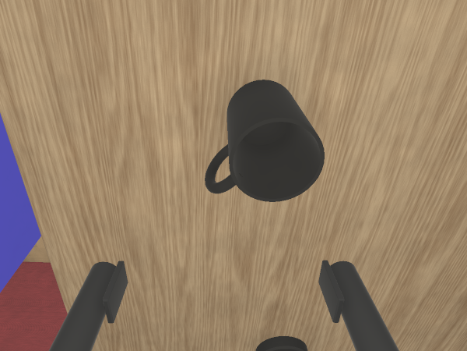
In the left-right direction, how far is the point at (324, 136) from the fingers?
Right: 4.3 inches
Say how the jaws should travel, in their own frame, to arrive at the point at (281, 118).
Right: 1.6 inches / up: 1.3 inches / forward: 4.3 inches
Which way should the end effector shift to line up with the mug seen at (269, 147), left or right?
Right
